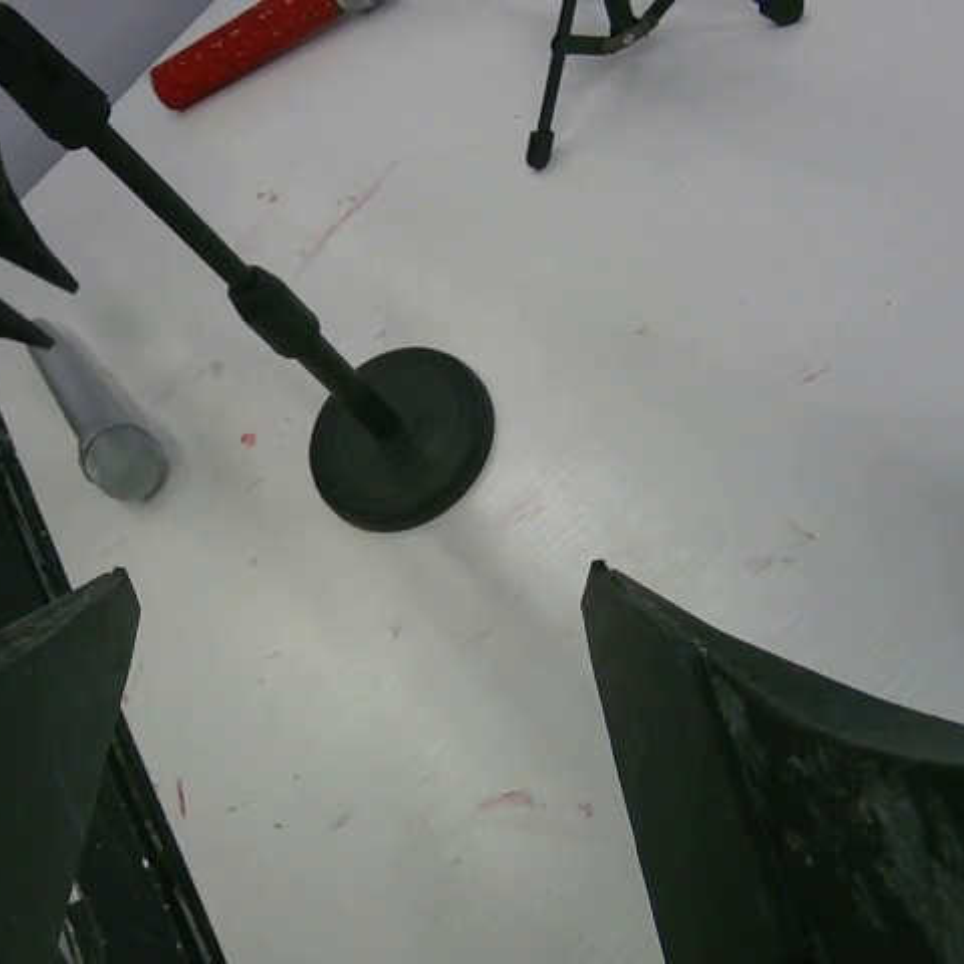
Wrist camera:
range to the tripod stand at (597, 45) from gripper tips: 0.438 meters
